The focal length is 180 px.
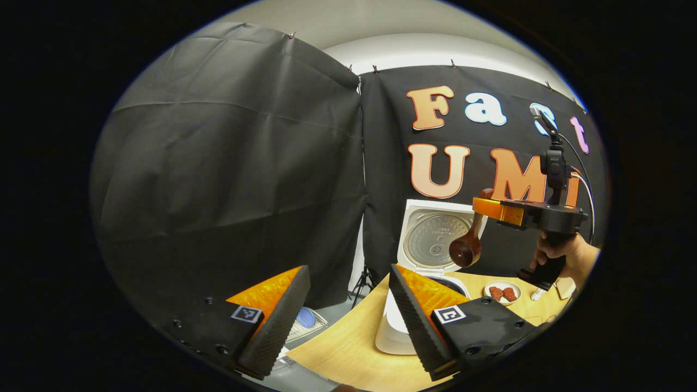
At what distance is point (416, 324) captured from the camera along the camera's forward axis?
0.067 meters

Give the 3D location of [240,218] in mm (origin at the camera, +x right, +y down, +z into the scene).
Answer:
(-336, 71, 460)

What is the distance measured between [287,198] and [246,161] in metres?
0.226

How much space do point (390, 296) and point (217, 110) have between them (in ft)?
2.475

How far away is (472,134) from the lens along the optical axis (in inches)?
27.04

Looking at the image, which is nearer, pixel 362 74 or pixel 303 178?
pixel 303 178

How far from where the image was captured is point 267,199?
544 mm

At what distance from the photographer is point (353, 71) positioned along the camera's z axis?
1.000m

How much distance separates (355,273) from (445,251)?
1.066 m

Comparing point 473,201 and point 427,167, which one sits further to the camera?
point 427,167

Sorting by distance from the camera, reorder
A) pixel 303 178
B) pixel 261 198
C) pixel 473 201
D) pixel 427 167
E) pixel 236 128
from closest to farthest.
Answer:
pixel 473 201 < pixel 236 128 < pixel 261 198 < pixel 303 178 < pixel 427 167

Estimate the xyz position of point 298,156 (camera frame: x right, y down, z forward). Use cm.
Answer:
(-19.9, -18.5, 63.8)

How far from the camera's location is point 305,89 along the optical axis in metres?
0.624

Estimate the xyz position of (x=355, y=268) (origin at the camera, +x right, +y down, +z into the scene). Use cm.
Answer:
(5.3, 65.2, 131.8)

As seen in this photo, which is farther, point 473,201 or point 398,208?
point 398,208

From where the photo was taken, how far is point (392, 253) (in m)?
1.119

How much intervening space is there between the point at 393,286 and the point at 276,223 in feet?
1.827

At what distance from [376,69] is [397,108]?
48.0 centimetres

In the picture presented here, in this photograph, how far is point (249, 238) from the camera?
494 mm

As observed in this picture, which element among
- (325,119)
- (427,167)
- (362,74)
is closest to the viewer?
(325,119)

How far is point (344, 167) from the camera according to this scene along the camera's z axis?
94.9 cm

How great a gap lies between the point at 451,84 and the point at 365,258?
1.466m

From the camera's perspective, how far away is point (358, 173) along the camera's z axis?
1.054 meters
